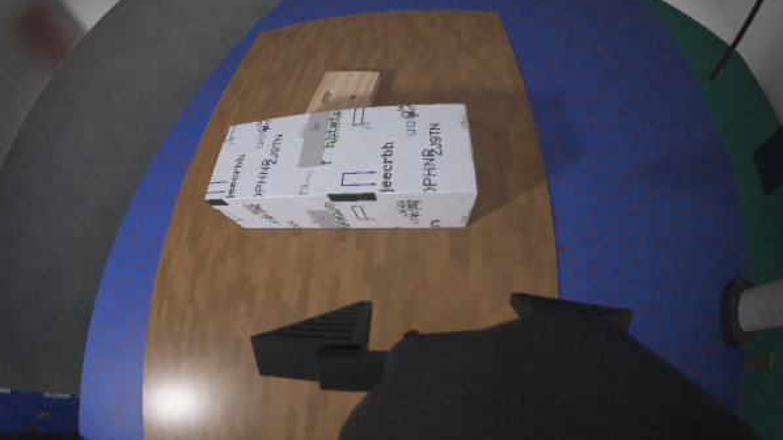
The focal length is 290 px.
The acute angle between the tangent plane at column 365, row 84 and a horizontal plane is 1°.
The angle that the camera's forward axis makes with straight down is 23°.
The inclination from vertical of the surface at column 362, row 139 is 90°.
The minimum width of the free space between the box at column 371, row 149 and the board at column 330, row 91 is 1.6in.
